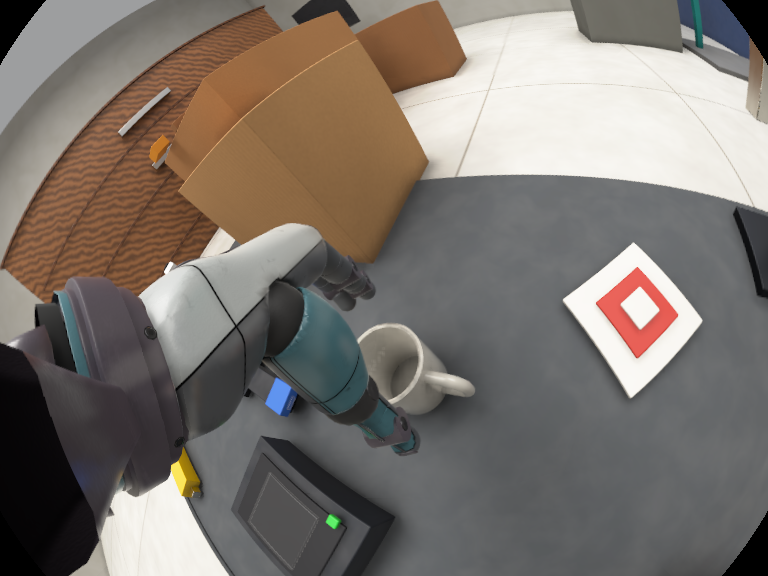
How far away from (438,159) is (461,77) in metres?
0.615

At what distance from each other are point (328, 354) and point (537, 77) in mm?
949

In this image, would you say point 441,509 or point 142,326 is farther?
point 441,509

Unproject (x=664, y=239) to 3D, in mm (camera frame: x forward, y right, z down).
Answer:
(200, 355, -61)

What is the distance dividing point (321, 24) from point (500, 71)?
63.1 centimetres

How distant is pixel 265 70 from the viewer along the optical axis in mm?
463

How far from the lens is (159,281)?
6.4cm

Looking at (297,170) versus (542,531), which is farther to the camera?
(297,170)

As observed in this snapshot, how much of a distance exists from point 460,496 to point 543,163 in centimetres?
49.9

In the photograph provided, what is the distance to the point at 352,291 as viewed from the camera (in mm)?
224

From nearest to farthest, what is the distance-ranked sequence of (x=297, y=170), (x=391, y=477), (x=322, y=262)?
(x=322, y=262), (x=391, y=477), (x=297, y=170)

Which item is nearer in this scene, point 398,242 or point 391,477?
point 391,477

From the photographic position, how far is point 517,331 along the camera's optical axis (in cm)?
26.3

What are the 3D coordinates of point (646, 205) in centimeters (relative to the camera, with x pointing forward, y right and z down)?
(23.1, 36.5, -11.5)

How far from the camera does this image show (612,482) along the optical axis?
13.2cm

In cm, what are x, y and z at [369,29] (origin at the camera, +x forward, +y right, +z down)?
(71.5, -5.8, -103.6)

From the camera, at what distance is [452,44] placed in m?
0.785

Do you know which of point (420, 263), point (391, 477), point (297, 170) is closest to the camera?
point (391, 477)

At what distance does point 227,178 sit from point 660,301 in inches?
23.83

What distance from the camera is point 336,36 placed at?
1.920ft

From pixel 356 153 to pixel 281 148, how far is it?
0.425 ft

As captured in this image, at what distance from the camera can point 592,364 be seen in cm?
20.2

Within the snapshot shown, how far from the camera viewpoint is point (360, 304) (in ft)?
1.307
